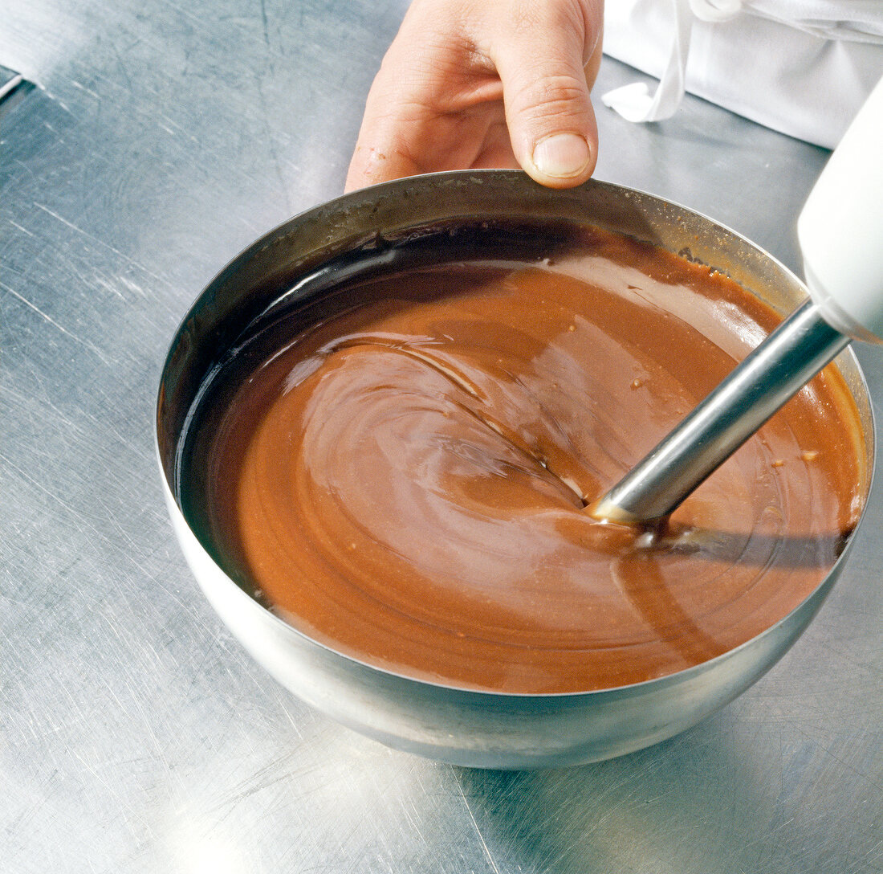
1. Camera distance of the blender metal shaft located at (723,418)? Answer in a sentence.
The estimated depth of the blender metal shaft located at (723,418) from the camera is 16.8 inches.
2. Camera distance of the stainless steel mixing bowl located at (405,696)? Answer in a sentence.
The estimated depth of the stainless steel mixing bowl located at (405,696) from the camera is 15.6 inches.
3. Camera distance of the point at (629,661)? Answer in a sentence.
The estimated depth of the point at (629,661) from the camera is 17.1 inches.
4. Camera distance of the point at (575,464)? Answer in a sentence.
The estimated depth of the point at (575,464) from the camera is 19.7 inches.
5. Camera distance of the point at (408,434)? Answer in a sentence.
The estimated depth of the point at (408,434) from the camera is 19.5 inches.
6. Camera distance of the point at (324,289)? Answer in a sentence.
The estimated depth of the point at (324,289) from the camera is 22.4 inches.
